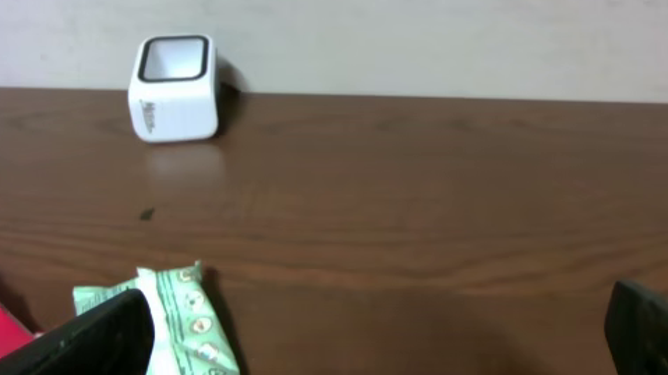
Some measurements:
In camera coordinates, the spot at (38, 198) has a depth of 0.429 m.
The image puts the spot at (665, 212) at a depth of 0.377 m.
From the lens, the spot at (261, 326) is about 0.300 m away.
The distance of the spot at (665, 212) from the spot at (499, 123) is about 0.206 m.
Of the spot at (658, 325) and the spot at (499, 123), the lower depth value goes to the spot at (658, 325).
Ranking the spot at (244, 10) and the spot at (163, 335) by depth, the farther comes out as the spot at (244, 10).
